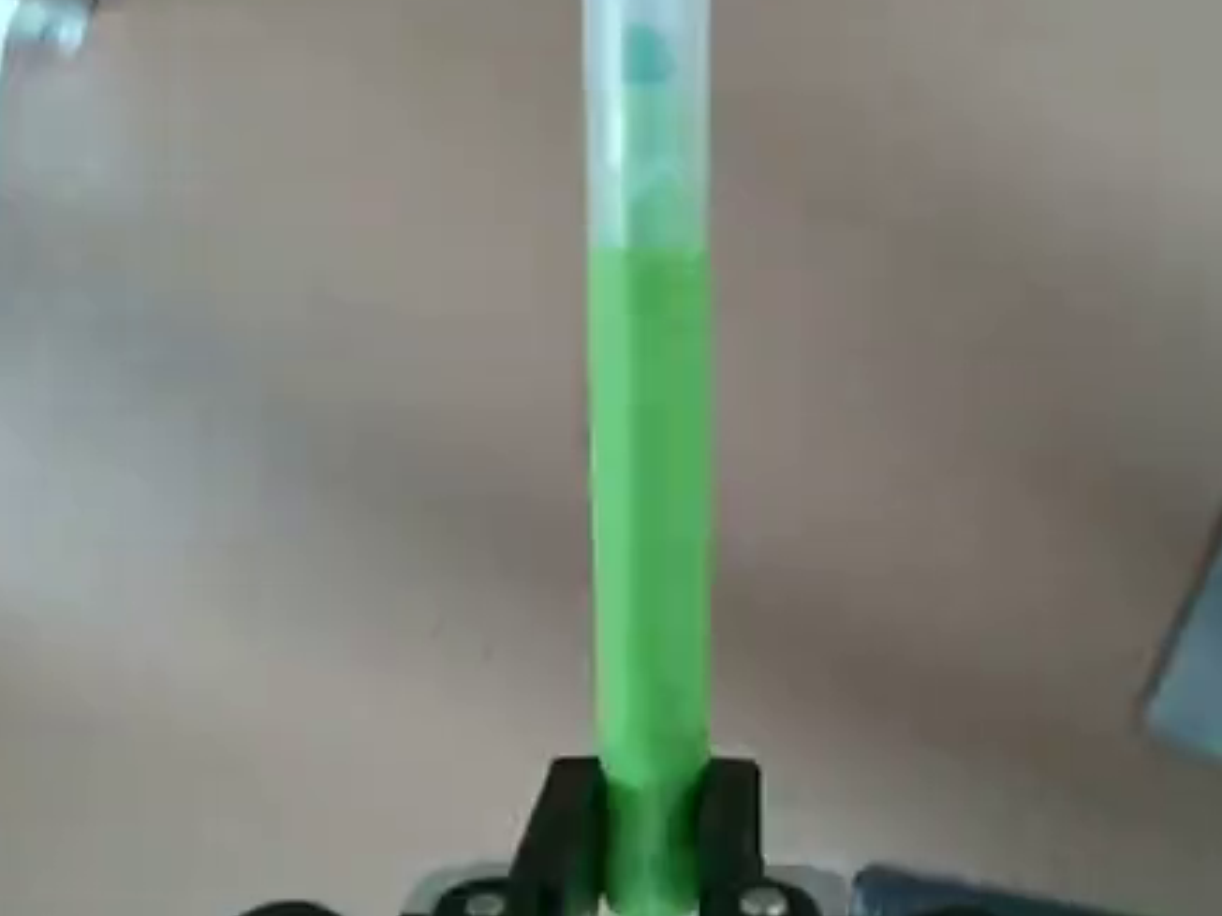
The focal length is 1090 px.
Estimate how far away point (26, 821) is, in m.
0.564
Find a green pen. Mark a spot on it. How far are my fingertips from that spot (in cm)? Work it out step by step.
Where the fingertips would meet: at (658, 818), depth ~ 15.6 cm
Green pen: at (650, 420), depth ~ 13.1 cm
Ahead = object depth - fingertip depth = 13.1 - 15.6 = -2.5 cm
Right of the fingertips ~ 0.0 cm
Down from the fingertips ~ -5.6 cm
Total distance = sqrt(ahead**2 + right**2 + down**2) = sqrt((-2.5)**2 + 0.0**2 + (-5.6)**2) = 6.1 cm
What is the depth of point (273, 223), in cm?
50.9
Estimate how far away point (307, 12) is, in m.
0.495
